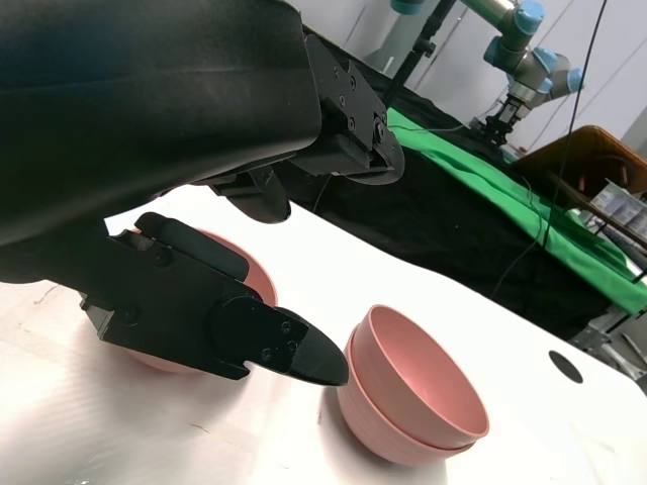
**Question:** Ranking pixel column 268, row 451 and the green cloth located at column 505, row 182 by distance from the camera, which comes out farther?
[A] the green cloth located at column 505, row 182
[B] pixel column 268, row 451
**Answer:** [A]

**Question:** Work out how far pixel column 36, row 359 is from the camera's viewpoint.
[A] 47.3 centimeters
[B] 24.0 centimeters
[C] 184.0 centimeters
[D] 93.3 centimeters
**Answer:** [B]

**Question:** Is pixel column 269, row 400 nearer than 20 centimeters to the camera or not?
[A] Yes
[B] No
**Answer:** [B]

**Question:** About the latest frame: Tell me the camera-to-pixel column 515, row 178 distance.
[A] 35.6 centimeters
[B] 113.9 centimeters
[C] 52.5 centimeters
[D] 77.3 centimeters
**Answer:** [B]

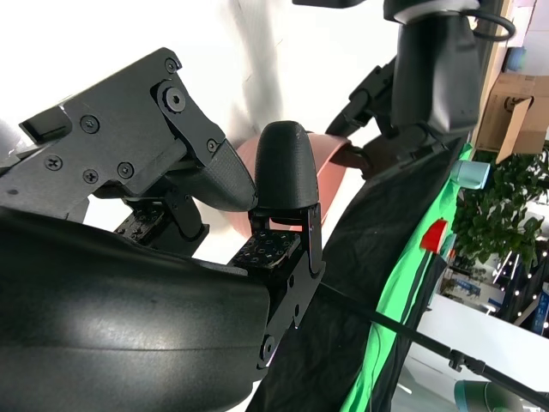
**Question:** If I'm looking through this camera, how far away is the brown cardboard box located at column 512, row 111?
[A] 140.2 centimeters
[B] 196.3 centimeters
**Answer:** [A]

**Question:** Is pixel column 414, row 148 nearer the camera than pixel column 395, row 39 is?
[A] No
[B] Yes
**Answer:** [B]

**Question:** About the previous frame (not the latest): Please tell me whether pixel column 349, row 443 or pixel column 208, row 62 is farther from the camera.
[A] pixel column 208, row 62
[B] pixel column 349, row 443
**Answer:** [B]

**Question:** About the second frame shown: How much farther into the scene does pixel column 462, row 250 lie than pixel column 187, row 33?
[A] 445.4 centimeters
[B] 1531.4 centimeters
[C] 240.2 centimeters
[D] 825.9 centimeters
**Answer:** [C]

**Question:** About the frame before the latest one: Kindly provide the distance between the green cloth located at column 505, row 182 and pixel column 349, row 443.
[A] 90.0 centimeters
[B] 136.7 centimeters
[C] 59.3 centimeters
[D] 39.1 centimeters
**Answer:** [A]

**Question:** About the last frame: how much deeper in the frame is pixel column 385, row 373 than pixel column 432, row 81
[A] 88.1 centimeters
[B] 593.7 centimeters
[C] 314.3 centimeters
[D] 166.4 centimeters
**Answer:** [A]

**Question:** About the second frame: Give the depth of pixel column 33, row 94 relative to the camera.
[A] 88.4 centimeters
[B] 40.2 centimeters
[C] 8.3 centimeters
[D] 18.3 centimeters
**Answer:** [D]

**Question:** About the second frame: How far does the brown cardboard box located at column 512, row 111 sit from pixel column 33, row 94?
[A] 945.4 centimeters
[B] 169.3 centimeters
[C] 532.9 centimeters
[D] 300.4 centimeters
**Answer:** [B]

